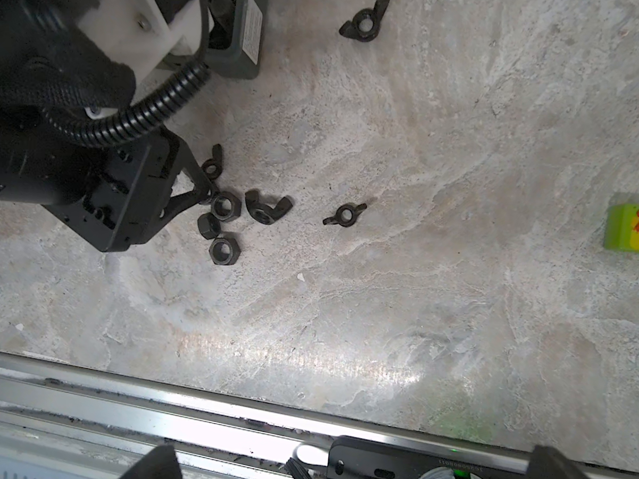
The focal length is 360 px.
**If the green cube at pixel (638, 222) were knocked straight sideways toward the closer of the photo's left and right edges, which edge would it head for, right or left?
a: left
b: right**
b

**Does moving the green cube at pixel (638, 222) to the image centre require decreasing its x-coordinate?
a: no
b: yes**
b

